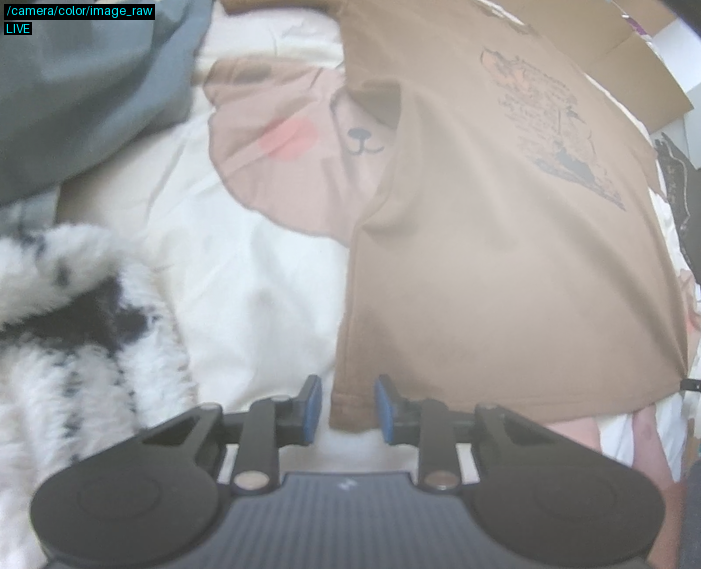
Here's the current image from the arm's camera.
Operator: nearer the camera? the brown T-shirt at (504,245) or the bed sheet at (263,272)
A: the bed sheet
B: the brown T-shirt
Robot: A
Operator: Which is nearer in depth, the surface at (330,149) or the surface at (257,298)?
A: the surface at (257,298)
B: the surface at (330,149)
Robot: A
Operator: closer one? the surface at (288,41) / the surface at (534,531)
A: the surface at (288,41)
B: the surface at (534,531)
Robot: B
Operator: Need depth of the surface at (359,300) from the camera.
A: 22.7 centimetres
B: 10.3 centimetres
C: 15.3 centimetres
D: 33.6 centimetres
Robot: C
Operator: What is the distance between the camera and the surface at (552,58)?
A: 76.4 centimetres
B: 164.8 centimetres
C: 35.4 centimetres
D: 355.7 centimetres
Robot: C
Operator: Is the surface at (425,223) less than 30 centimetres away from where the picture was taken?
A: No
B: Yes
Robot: B
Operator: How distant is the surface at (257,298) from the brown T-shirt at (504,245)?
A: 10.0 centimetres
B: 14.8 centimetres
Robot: B
